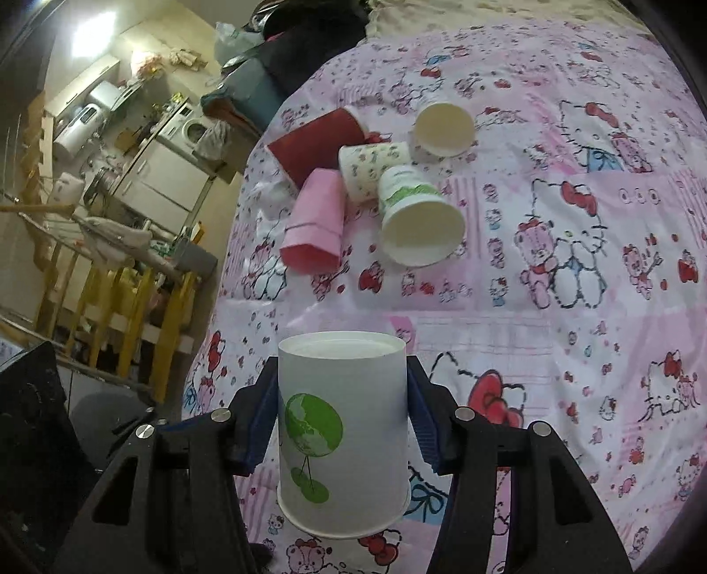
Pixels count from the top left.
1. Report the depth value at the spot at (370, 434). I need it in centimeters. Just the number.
8.8
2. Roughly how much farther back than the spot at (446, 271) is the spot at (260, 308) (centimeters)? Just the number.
9.7
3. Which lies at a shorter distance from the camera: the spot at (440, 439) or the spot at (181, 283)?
spot at (440, 439)
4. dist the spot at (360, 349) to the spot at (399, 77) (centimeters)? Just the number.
51.1
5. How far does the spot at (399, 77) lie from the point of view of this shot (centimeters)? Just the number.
37.6
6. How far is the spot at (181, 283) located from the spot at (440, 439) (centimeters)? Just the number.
165.4
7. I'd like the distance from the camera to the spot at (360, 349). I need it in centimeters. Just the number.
9.9
